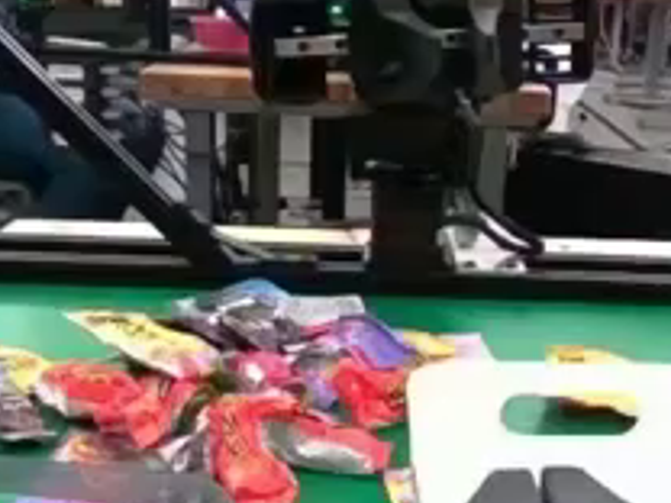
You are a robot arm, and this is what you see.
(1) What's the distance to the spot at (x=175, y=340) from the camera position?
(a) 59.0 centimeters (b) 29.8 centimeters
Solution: (a)
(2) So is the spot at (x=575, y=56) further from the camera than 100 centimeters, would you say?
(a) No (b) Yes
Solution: (a)
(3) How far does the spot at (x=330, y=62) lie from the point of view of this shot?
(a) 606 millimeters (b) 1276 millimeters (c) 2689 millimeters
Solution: (a)
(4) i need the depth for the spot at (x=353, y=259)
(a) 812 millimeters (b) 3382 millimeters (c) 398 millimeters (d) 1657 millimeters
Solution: (a)
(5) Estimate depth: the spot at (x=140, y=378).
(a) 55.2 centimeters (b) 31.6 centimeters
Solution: (a)
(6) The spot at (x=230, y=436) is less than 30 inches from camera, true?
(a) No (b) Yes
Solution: (b)
